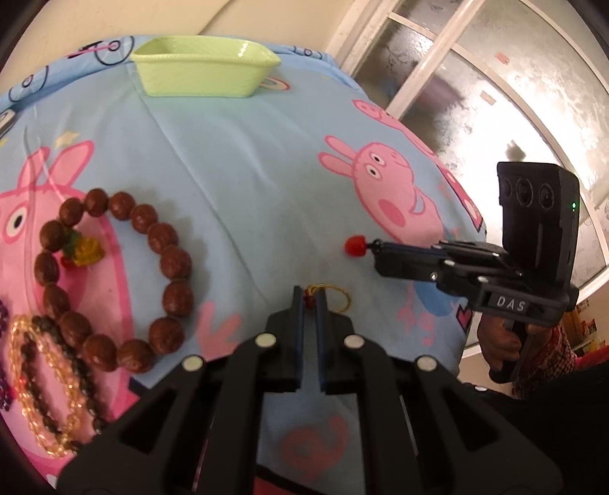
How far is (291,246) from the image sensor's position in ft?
0.475

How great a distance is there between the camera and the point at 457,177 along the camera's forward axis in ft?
1.614

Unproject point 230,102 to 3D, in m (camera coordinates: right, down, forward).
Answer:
(-0.085, -0.156, 0.218)

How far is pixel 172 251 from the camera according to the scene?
0.098 metres

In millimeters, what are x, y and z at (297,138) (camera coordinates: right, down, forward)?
(-10, -103, 218)

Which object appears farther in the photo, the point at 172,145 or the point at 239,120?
the point at 239,120

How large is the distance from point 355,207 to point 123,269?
0.569ft

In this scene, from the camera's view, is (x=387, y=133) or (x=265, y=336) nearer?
(x=265, y=336)

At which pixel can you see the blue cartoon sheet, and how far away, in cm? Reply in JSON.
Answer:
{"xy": [247, 171], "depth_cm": 16.5}

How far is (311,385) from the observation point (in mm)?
103

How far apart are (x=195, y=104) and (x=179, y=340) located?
223 mm

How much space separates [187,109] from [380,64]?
1.889ft

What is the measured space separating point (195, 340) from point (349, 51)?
74.5 cm

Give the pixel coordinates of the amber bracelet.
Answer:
(42, 380)

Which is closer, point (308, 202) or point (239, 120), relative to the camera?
point (308, 202)

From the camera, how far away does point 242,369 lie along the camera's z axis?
64 mm

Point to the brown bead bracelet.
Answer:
(126,281)

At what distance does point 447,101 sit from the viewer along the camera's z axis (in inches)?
16.23

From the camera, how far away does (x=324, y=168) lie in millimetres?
207

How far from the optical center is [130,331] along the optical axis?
3.16 inches

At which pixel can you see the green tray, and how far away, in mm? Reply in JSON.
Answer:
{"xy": [202, 72], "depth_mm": 176}
